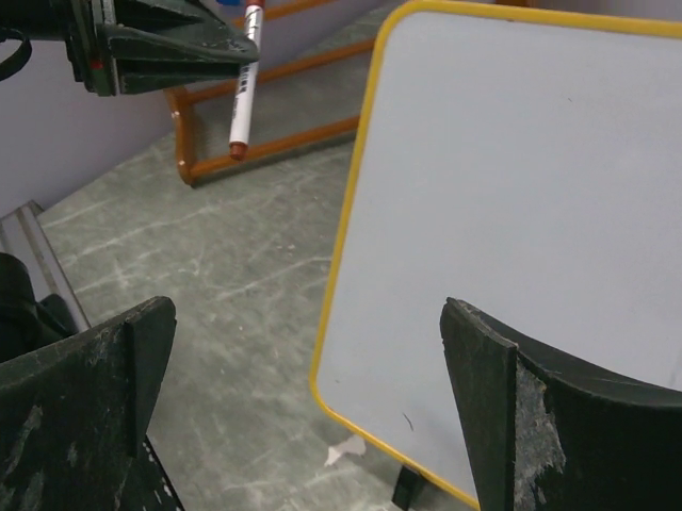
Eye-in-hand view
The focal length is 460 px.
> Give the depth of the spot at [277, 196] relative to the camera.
0.540 m.
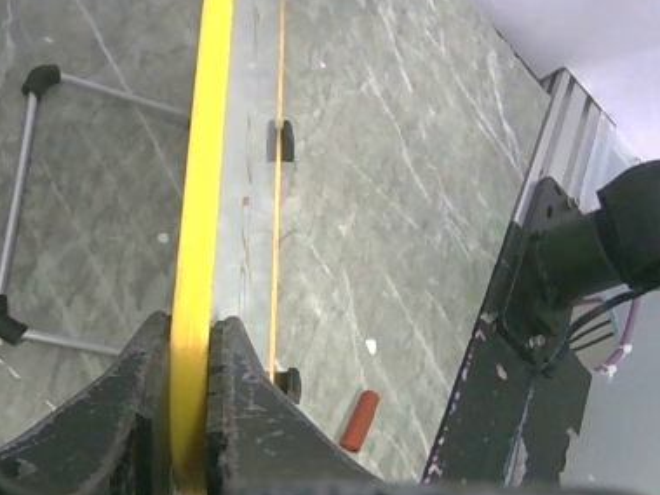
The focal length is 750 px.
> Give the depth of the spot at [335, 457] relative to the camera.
0.080 m.
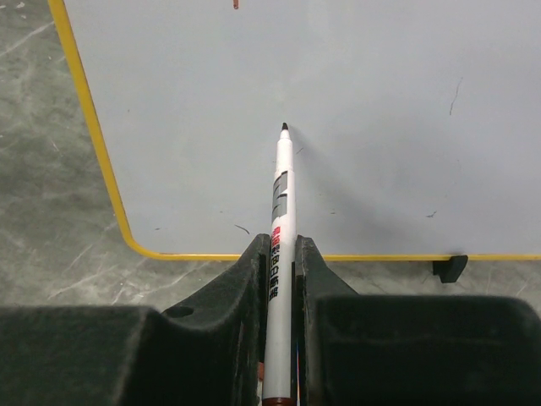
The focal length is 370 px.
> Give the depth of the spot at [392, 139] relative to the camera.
0.207 m.
